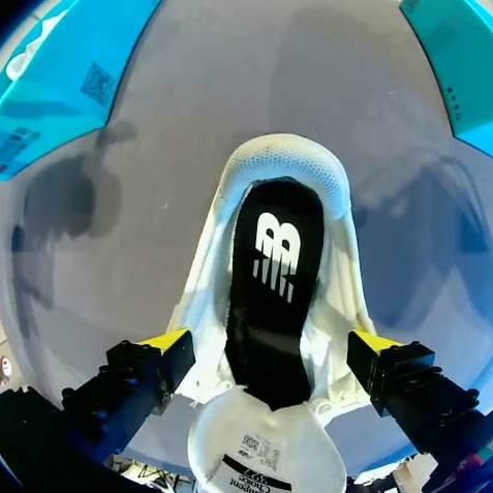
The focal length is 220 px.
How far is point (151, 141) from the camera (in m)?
0.166
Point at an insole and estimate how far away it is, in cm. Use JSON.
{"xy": [288, 253], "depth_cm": 13.9}
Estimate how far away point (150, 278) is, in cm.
18.6
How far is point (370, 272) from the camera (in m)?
0.190
